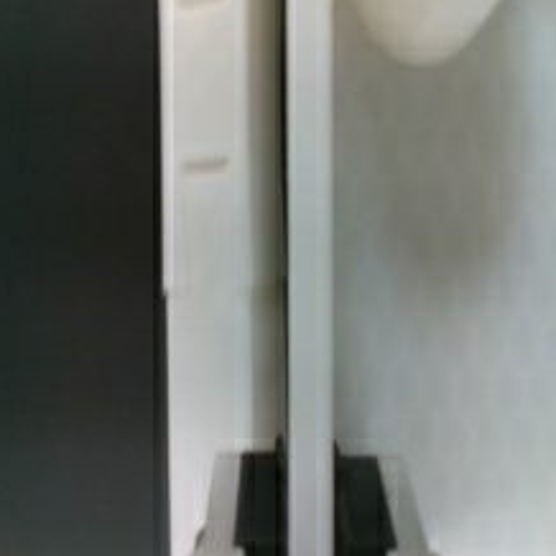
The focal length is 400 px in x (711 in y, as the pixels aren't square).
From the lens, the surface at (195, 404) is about 93 millimeters away.
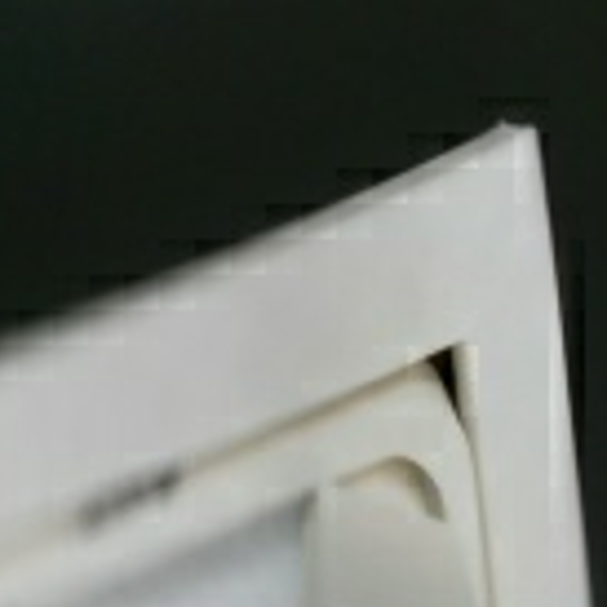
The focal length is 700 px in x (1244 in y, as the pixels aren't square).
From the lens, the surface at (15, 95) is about 172 millimeters away.
